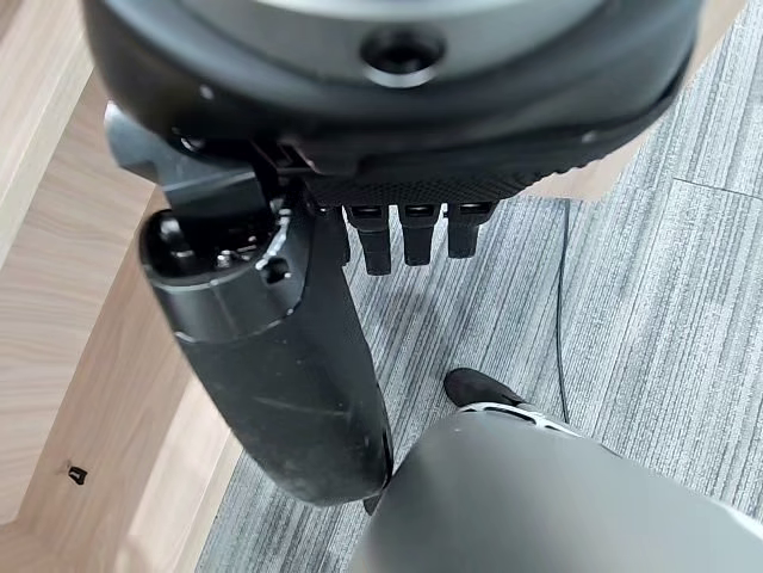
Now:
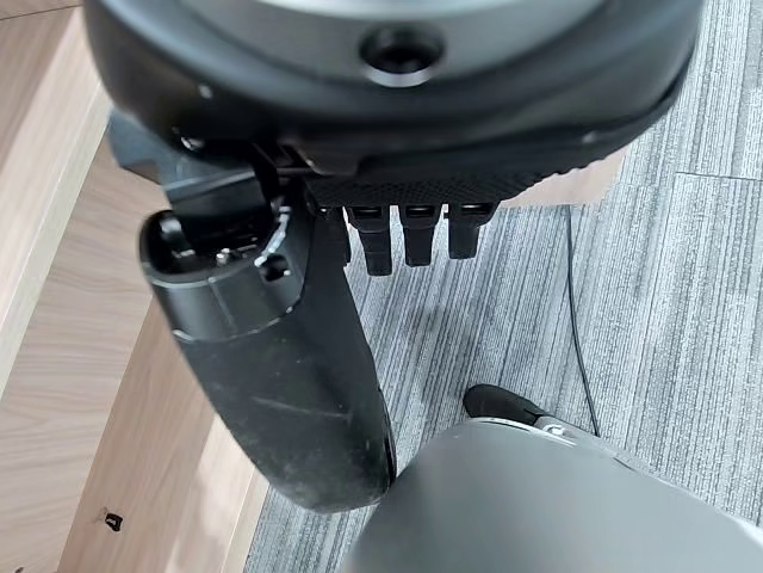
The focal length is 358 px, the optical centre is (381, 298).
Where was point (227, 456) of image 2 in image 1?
[200, 419]
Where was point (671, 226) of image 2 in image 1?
[662, 231]
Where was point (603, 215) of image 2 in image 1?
[599, 213]
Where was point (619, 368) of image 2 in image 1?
[595, 363]
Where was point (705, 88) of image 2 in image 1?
[712, 98]
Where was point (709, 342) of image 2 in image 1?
[683, 346]
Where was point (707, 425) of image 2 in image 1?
[670, 423]
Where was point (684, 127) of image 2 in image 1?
[688, 134]
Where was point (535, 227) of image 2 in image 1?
[532, 218]
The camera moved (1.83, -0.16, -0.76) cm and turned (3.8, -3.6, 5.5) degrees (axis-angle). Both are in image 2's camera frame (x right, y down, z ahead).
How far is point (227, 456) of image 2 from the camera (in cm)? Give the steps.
Same point in image 1: (200, 419)
Lens distortion: small
Without the rotation = (200, 419) rotated by (-3.8, 3.6, -5.5) degrees = (236, 458)
Parallax in x = 236 - 227 = 9 px, too small to triangulate
Depth ≈ 51.1 cm
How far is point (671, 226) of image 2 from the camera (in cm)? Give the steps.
Same point in image 1: (662, 231)
Lens distortion: small
Without the rotation = (662, 231) rotated by (-3.8, 3.6, -5.5) degrees = (689, 224)
Parallax in x = 689 - 671 = 18 px
Pixels from centre = 689 - 381 = 308 px
Depth = (focal length · move right - pixels from centre · move ahead) / parallax = (358 · 1.83 - 308 · (-0.76)) / 18 = (655.14 - (-234.08)) / 18 = 889.22 / 18 = 49.4 cm
